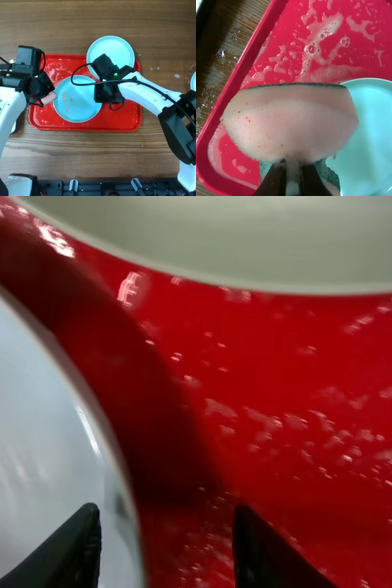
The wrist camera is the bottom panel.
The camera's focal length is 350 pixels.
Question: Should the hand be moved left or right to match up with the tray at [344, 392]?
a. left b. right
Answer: b

